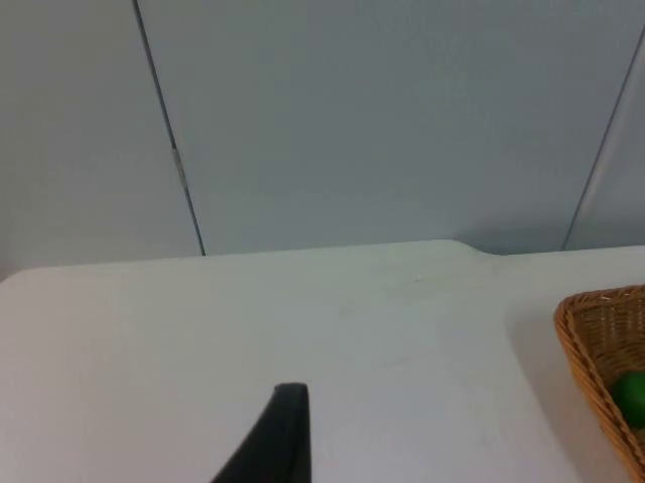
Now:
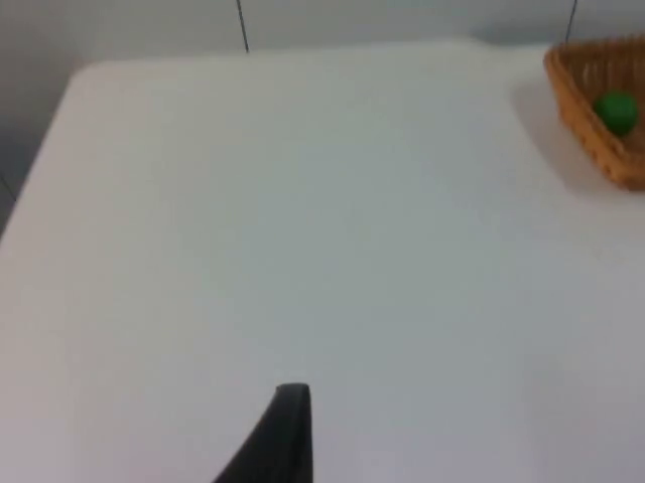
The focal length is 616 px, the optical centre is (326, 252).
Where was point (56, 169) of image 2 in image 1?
out of view
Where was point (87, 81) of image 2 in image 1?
[18, 301]
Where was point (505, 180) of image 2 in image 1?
out of view
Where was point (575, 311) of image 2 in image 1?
out of view
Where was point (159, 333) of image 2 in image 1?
out of view
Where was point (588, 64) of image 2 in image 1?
[603, 316]
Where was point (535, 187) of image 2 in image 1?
out of view
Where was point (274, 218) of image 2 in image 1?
out of view
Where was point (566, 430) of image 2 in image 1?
out of view
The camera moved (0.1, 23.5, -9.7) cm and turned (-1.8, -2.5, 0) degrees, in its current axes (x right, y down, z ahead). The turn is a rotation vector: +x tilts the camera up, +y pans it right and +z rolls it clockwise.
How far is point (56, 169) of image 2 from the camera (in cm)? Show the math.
Same point in image 1: out of view, so can't triangulate
Depth ≈ 62.7 cm
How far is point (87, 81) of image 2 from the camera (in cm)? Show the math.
Same point in image 1: (18, 301)
Lens distortion: small
With the camera's turn undone = (18, 301) rotated by (1.8, 2.5, 0) degrees = (51, 281)
Parallax in y = 281 - 81 = 200 px
Pixels from centre = 281 - 252 = 29 px
Depth = (focal length · move down - pixels from centre · move ahead) / parallax = (616 · 23.5 - 29 · (-9.7)) / 200 = (14476 - (-281.3)) / 200 = 14757.3 / 200 = 73.8 cm
